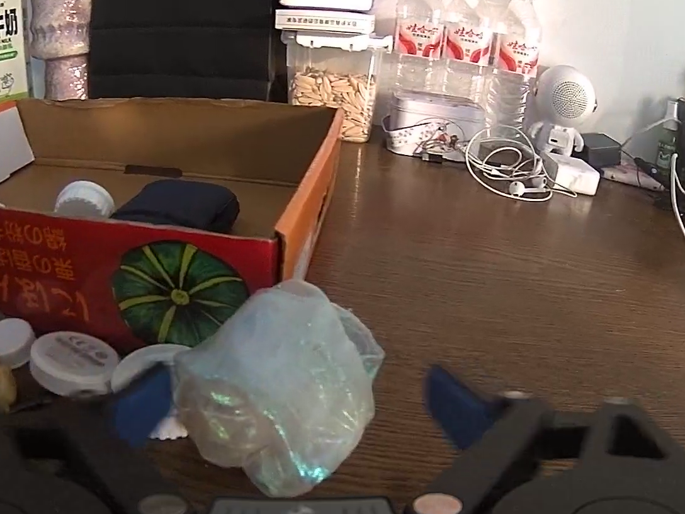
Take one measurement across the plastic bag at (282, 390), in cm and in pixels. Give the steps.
True size ≈ 5.3 cm
Edges: (228, 320), (340, 463)
Size in pixels = √((340 − 228)² + (463 − 320)²) = 182 px
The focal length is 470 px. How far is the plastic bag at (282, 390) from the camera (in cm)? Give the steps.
Distance = focal length × true size / size in pixels = 470 × 5.3 / 182 = 13.7 cm
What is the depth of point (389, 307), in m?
0.252
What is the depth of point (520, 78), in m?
0.507
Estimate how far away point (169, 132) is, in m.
0.383
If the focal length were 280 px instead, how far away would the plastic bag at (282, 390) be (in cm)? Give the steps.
Distance = focal length × true size / size in pixels = 280 × 5.3 / 182 = 8.2 cm
